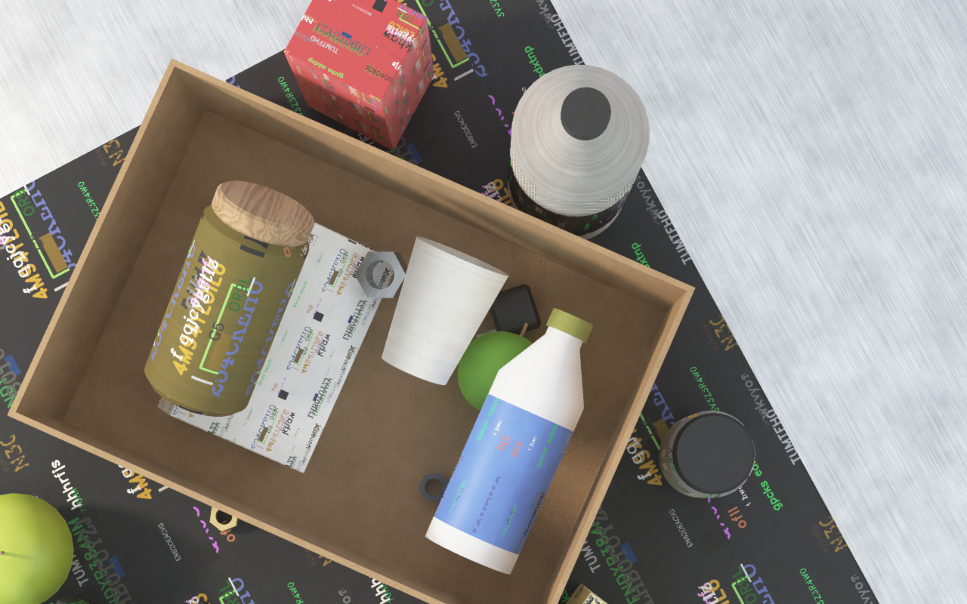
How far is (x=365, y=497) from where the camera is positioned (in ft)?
5.40

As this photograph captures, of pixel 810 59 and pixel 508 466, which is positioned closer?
pixel 508 466

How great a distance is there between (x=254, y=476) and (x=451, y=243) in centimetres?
22.3

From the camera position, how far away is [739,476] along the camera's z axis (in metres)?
1.54

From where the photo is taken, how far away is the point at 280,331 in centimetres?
157.8

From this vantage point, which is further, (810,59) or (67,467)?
(810,59)

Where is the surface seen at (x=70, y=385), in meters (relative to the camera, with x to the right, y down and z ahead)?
(-0.296, 0.060, 1.623)

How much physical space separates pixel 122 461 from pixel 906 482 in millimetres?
1216

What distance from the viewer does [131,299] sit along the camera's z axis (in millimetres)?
1659

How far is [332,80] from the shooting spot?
1.48 meters

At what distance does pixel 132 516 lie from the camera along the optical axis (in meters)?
1.65

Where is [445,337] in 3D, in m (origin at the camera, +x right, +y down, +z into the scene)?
(-0.026, 0.024, 1.541)

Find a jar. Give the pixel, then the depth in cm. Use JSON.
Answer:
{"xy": [707, 454], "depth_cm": 154.2}

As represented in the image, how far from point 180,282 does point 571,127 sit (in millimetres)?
299

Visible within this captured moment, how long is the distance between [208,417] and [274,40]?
40.13 inches

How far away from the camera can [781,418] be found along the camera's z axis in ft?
8.13

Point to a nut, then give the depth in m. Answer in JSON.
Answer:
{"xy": [424, 482], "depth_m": 1.637}

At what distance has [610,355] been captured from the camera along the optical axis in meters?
1.66

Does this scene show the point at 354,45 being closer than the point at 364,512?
Yes
